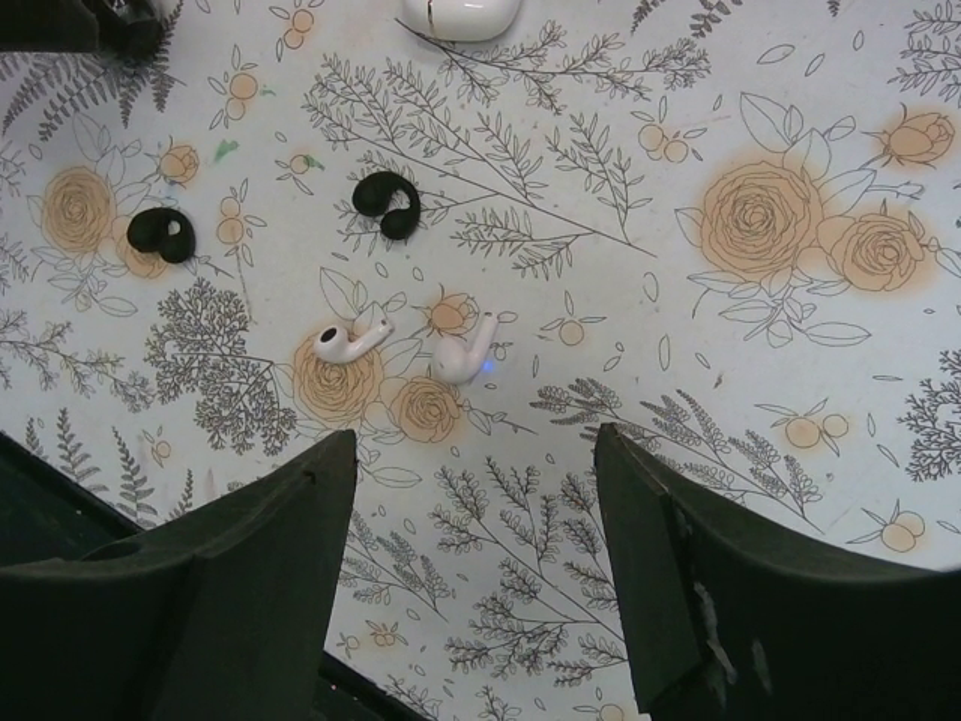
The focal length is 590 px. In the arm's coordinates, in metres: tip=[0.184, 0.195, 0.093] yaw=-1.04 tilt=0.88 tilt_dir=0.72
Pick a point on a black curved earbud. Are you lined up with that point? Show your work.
Black curved earbud: pixel (376, 191)
Where the gripper would land, going straight down: (524, 413)
Error right in the picture: about -0.054 m
Error up in the picture: about 0.085 m
Picture right, in the arm's axes = (cos(yaw), sin(yaw)) = (cos(-1.04), sin(-1.04)) = (0.506, -0.862)
Picture up, in the arm's axes = (-sin(yaw), cos(yaw)) = (0.862, 0.506)
Move = error right * picture right + error up * picture up = -0.054 * (0.506, -0.862) + 0.085 * (0.862, 0.506) = (0.046, 0.090) m
Goal = tip + move = (0.184, 0.195) + (0.046, 0.090) = (0.230, 0.285) m
Length of the move = sqrt(0.046^2 + 0.090^2) = 0.101 m
Lined up (within 0.02 m)? 0.101 >= 0.02, so no
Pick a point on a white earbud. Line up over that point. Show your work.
White earbud: pixel (458, 361)
Where the gripper would land, going straight down: (524, 413)
Error right in the picture: about -0.023 m
Error up in the picture: about 0.020 m
Picture right, in the arm's axes = (cos(yaw), sin(yaw)) = (cos(-1.04), sin(-1.04)) = (0.506, -0.862)
Picture up, in the arm's axes = (-sin(yaw), cos(yaw)) = (0.862, 0.506)
Move = error right * picture right + error up * picture up = -0.023 * (0.506, -0.862) + 0.020 * (0.862, 0.506) = (0.006, 0.030) m
Goal = tip + move = (0.184, 0.195) + (0.006, 0.030) = (0.190, 0.225) m
Length of the move = sqrt(0.006^2 + 0.030^2) = 0.031 m
Already lined up (within 0.02 m)? 0.031 >= 0.02, so no
